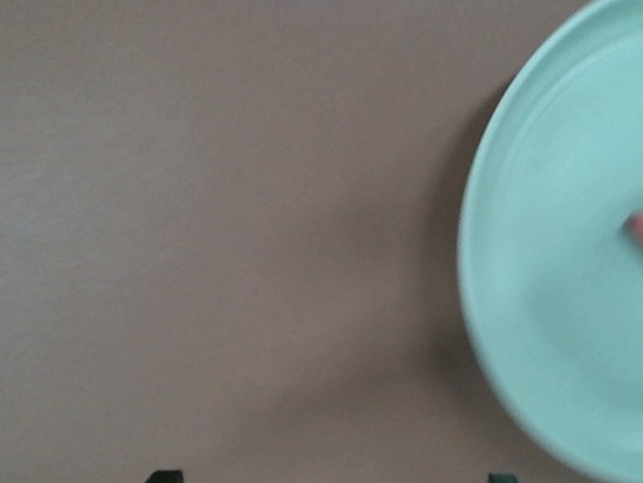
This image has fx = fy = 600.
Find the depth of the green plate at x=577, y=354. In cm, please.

23.0

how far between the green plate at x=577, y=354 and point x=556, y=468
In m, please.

0.053

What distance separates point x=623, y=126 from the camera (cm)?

22.5

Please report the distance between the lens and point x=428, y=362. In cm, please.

23.7

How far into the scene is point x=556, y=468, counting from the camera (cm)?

24.1

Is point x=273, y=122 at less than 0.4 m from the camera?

Yes.

